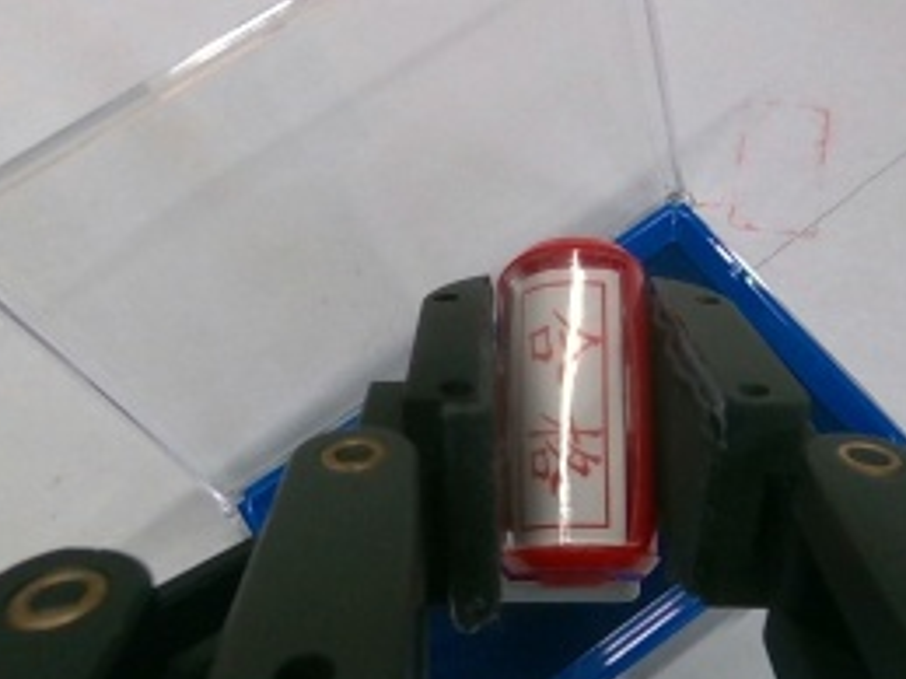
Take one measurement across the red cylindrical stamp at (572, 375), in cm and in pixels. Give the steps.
True span ≈ 4.9 cm
Opposite edges: (569, 239), (579, 589)
Apparent span = √((579 − 569)² + (589 − 239)²) = 350 px
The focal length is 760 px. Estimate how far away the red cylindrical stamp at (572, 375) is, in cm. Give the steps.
Distance from the camera = focal length × true span ÷ apparent span = 760 × 4.9 ÷ 350 = 10.6 cm
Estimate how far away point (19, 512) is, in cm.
19.8
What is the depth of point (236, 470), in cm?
19.6
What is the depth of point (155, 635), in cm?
6.6
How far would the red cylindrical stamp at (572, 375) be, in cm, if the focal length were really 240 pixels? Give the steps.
Distance from the camera = focal length × true span ÷ apparent span = 240 × 4.9 ÷ 350 = 3.4 cm
